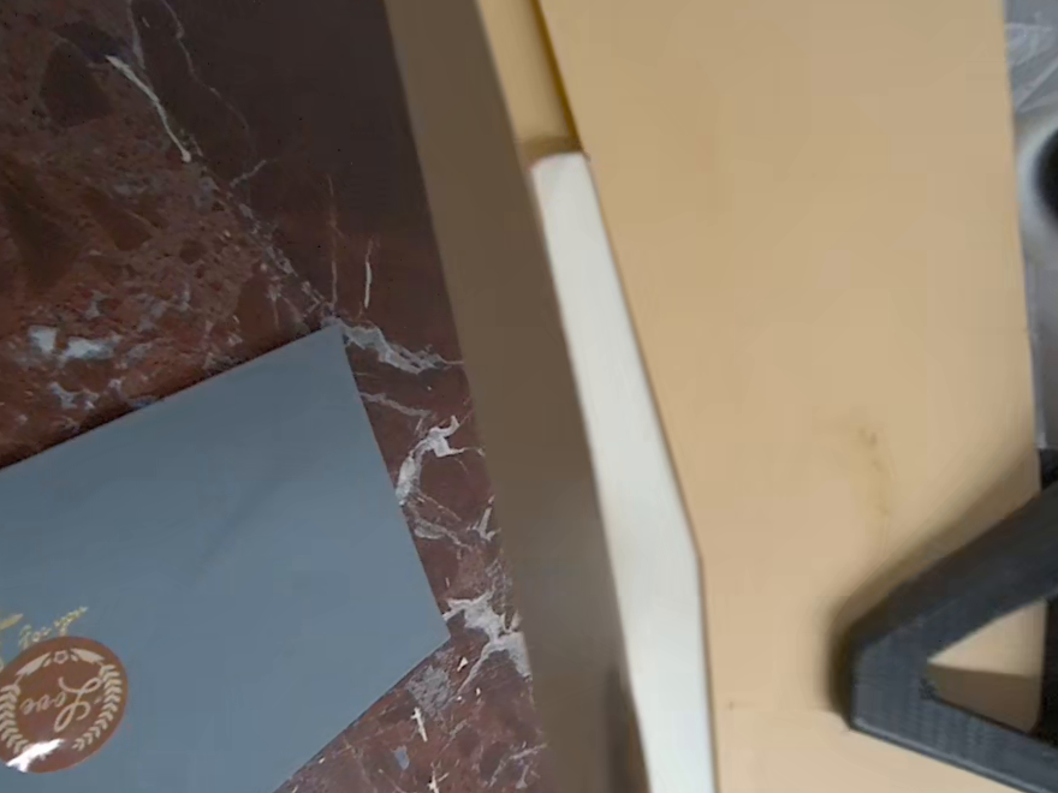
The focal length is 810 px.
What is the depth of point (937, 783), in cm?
14.0
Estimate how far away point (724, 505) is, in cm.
11.2
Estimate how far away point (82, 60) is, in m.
0.20
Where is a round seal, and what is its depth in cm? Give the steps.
Pixel: (53, 703)
Opposite edges: (55, 638), (55, 770)
Apparent span = 770 - 638 = 132 px
Actual span: about 3.0 cm
Distance = focal length * actual span / apparent span = 810 * 3.0 / 132 = 18.4 cm
